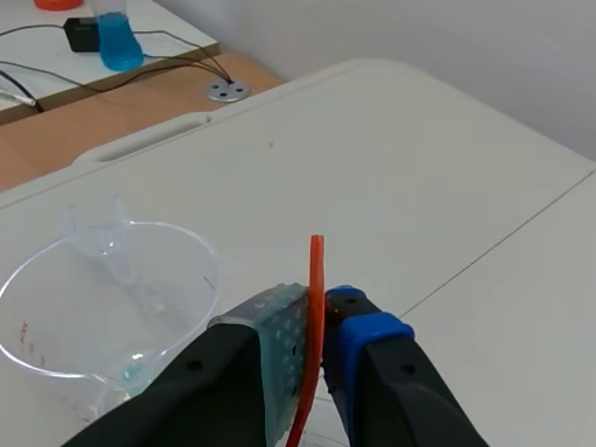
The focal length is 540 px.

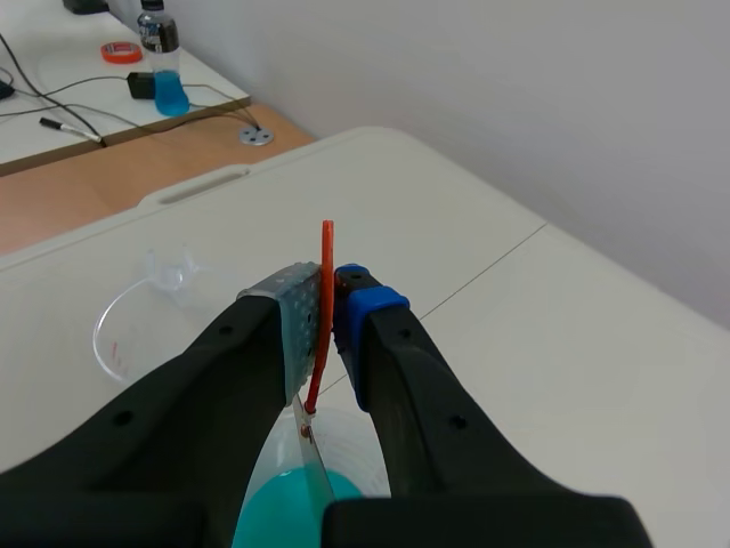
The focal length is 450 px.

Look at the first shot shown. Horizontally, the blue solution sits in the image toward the left.
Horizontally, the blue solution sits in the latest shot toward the left.
